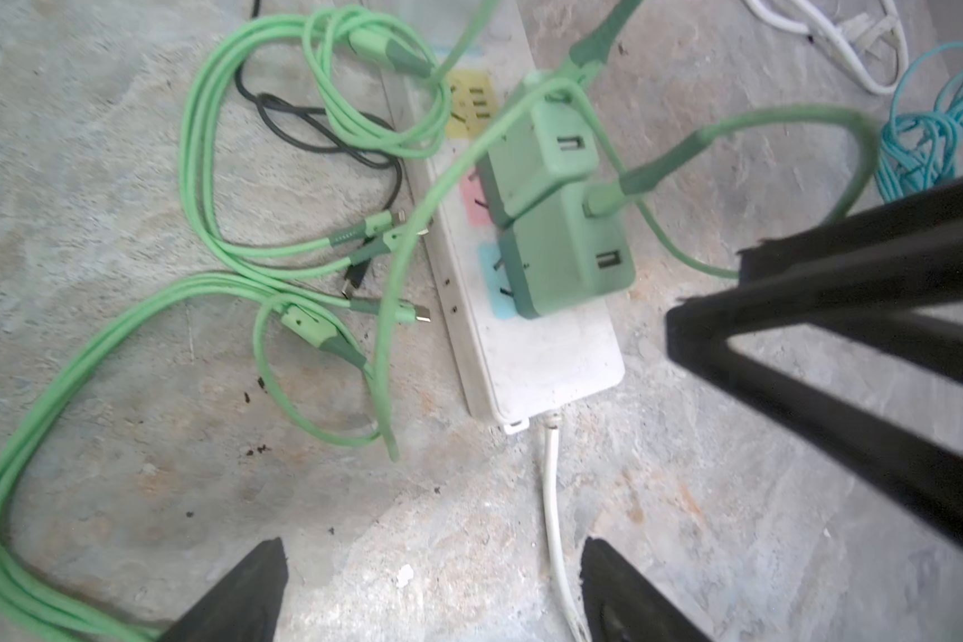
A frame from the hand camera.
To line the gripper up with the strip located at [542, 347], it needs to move 5cm right.
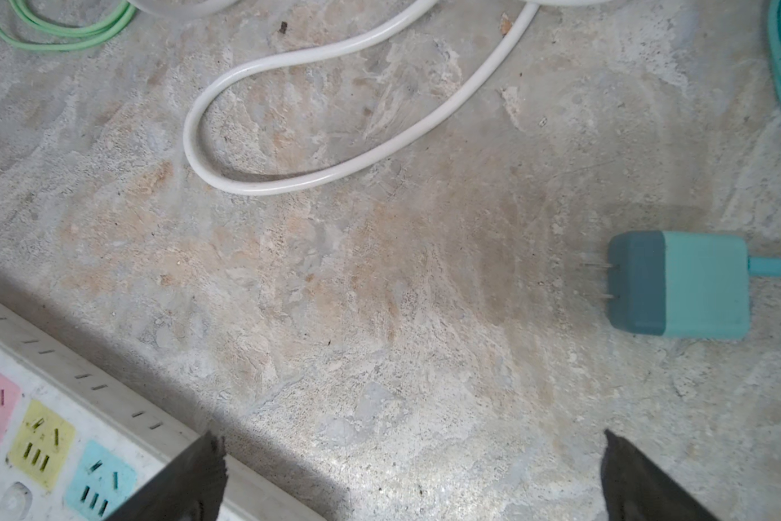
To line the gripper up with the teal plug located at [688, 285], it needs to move 12cm right.
